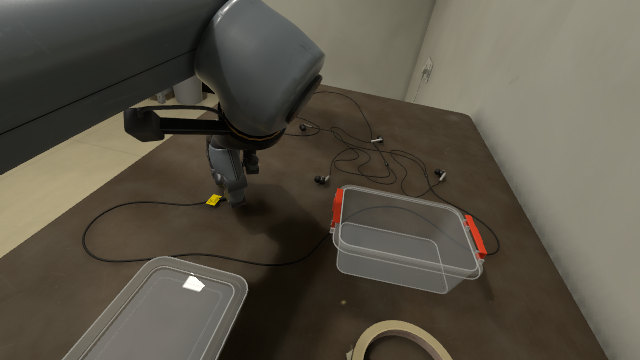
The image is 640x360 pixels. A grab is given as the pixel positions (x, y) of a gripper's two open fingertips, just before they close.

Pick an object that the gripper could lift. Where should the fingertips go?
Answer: [[320, 221], [346, 226]]

